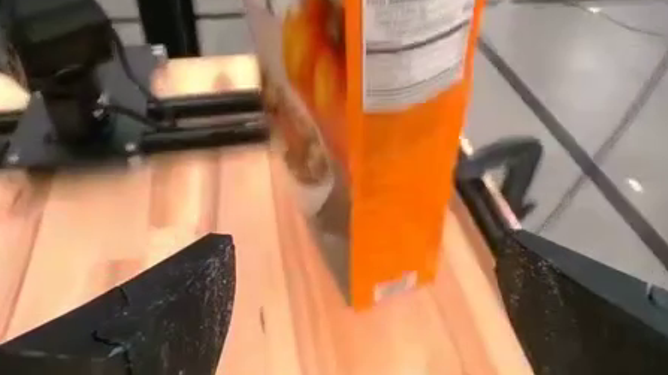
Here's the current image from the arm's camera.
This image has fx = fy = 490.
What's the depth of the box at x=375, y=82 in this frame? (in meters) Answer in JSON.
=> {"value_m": 0.227}
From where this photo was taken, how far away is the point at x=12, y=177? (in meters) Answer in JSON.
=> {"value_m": 0.467}
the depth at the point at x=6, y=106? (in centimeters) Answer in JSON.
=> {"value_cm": 53.3}
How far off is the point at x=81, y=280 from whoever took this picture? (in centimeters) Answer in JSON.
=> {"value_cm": 39.0}
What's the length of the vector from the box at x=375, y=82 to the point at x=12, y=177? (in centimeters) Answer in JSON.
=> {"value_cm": 41.5}
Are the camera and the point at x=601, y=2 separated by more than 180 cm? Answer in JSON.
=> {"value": true}
